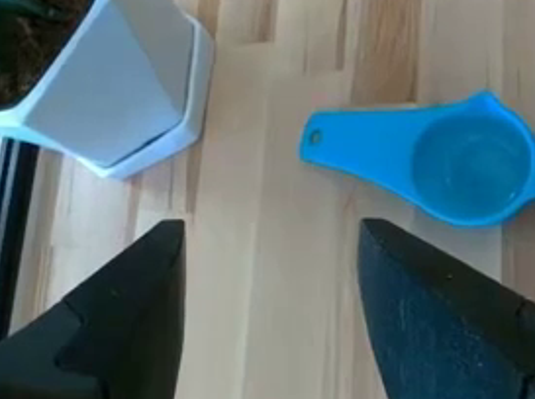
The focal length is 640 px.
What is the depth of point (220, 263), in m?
0.386
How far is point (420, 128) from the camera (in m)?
0.322
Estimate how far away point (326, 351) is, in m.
0.344
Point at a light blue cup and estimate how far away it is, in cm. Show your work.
Location: (455, 155)
Edges: (421, 108), (434, 216)
Apparent span = √((434 − 421)² + (216 − 108)²) = 109 px
True span ≈ 5.6 cm
Depth = focal length × true span ÷ apparent span = 640 × 5.6 ÷ 109 = 32.9 cm
